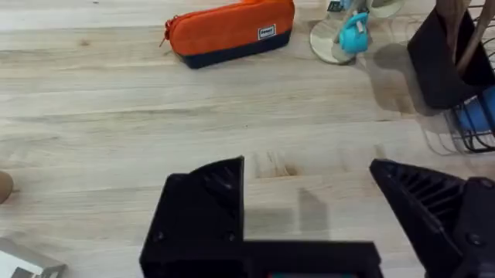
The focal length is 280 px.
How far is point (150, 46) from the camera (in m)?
0.56
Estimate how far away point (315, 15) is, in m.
0.60
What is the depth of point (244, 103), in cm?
52.8
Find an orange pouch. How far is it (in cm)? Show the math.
Position in the image: (230, 31)
Endpoints: (170, 46), (294, 16)
Apparent span = √((294 - 170)² + (46 - 16)²) = 128 px
Physical span ≈ 23.3 cm
Distance = focal length · physical span / apparent span = 280 · 23.3 / 128 = 51.0 cm
